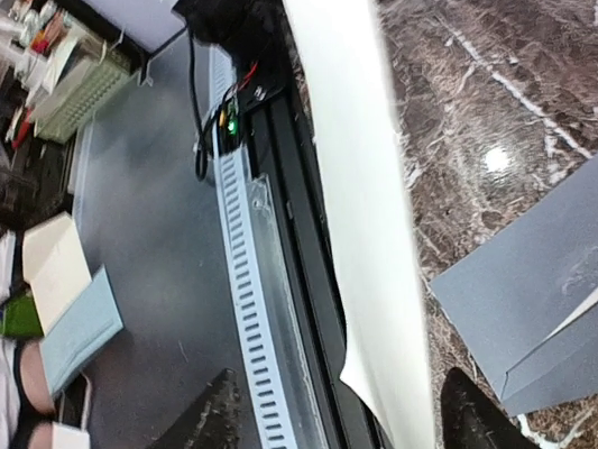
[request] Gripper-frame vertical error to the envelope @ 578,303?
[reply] 3.4in down
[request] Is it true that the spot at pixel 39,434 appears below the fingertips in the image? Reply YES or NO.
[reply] YES
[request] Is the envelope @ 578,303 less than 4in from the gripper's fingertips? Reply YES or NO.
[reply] NO
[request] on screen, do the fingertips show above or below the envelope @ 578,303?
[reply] below
